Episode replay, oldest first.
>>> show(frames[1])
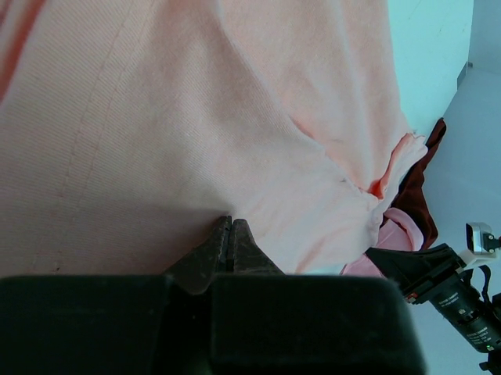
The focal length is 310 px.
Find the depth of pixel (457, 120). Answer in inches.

That's 29 inches.

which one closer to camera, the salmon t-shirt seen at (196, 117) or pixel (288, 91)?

That's the salmon t-shirt seen at (196, 117).

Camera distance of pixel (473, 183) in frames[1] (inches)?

29 inches, roughly.

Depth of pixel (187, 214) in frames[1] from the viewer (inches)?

Somewhere near 5 inches.

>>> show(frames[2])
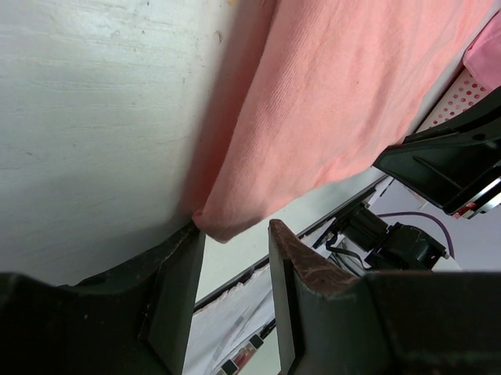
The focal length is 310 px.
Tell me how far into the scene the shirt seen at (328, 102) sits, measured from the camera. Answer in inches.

That's 5 inches.

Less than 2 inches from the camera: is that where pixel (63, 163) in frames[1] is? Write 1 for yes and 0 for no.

0

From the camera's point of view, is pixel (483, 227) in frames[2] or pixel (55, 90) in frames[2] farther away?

pixel (483, 227) in frames[2]

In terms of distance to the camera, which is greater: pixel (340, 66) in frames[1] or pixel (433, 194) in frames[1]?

The farther one is pixel (433, 194) in frames[1].

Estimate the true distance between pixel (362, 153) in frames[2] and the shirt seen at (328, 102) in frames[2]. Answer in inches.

About 4 inches, straight-line.

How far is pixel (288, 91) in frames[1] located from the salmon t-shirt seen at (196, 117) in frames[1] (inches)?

They're about 2 inches apart.

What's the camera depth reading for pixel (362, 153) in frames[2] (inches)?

It's about 8 inches away.

